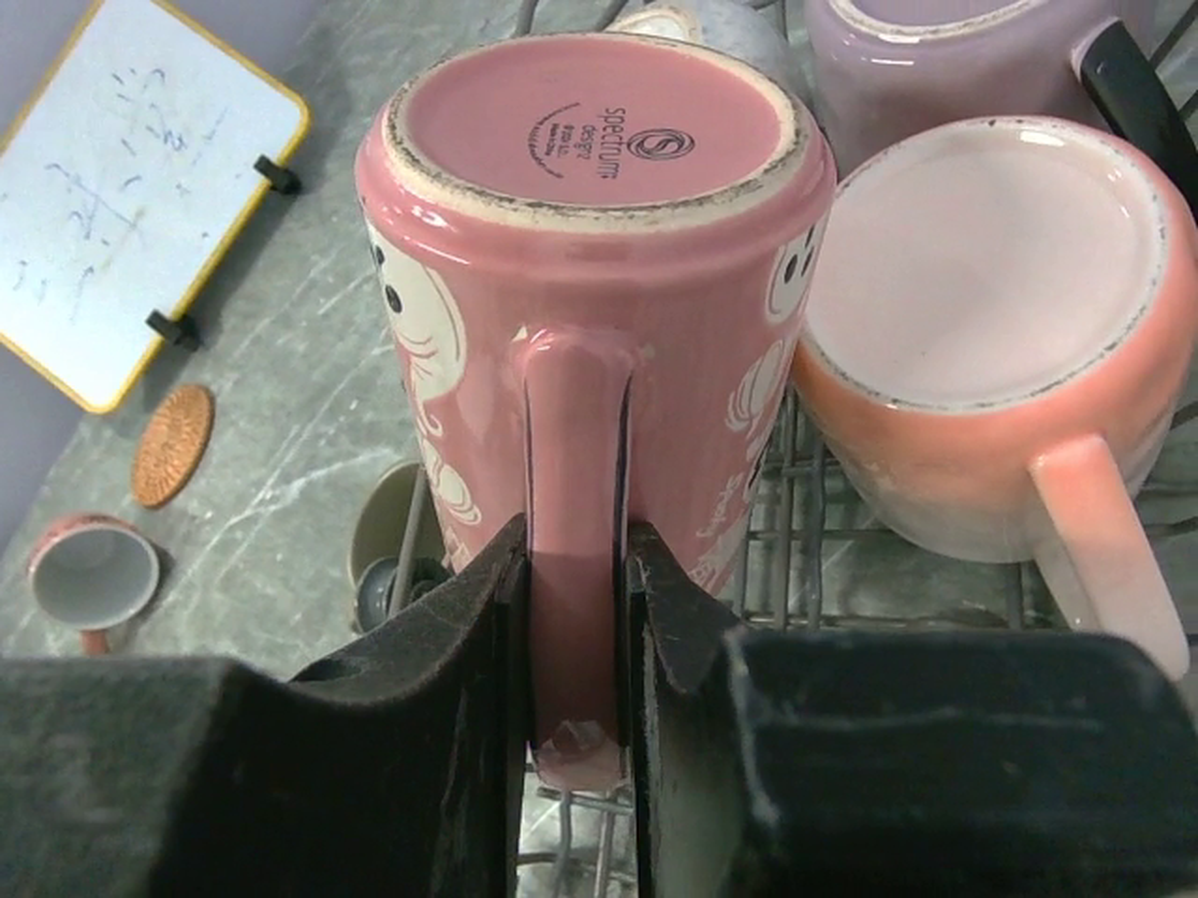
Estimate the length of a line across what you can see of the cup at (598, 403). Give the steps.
Physical size ≈ 7.5 cm
Edge pixels: (422, 448), (791, 355)
Apparent size = √((791 - 422)² + (448 - 355)²) = 381 px
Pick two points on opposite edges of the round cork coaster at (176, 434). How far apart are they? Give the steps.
Physical size ≈ 9.5 cm
Edge pixels: (142, 504), (201, 387)
Apparent size = √((201 - 142)² + (504 - 387)²) = 131 px
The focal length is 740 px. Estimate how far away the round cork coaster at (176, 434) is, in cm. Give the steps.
Distance from the camera = focal length · physical size / apparent size = 740 · 9.5 / 131 = 53.7 cm
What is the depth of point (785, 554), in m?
0.250
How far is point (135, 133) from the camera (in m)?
0.579
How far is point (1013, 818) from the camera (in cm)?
3.3
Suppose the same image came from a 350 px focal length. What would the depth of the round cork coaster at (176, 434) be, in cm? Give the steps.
Distance from the camera = focal length · physical size / apparent size = 350 · 9.5 / 131 = 25.4 cm
